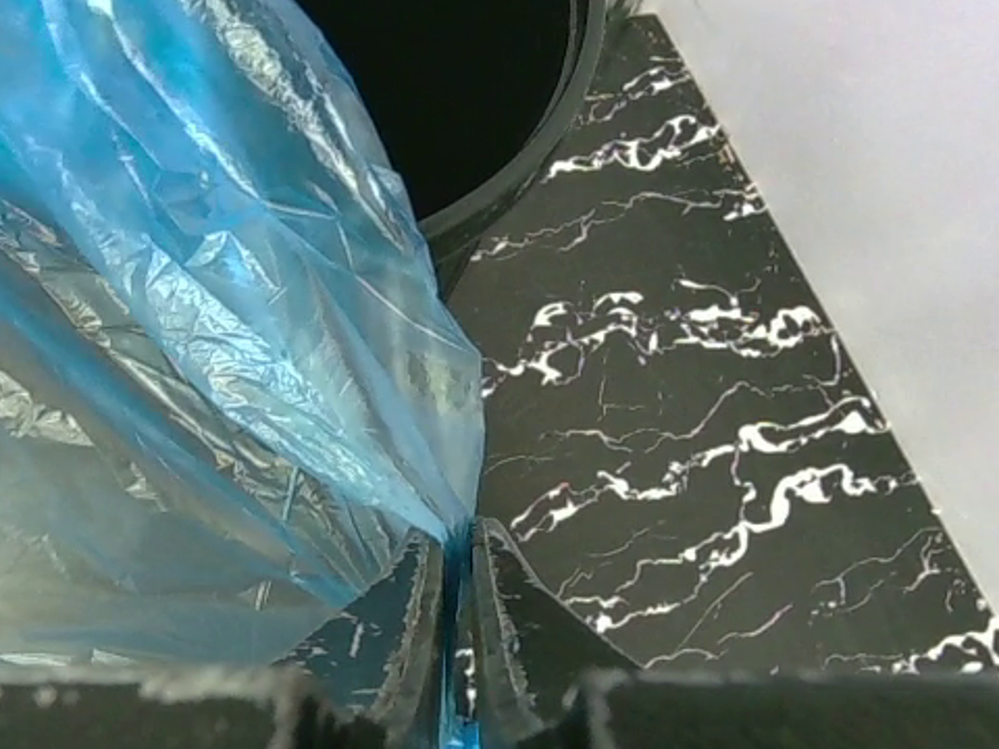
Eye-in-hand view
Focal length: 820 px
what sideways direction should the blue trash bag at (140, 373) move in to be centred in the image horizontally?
right
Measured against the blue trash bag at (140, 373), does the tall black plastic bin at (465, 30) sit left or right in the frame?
right
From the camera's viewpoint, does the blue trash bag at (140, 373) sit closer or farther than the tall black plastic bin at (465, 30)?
closer
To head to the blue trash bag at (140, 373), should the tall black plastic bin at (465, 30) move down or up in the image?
down
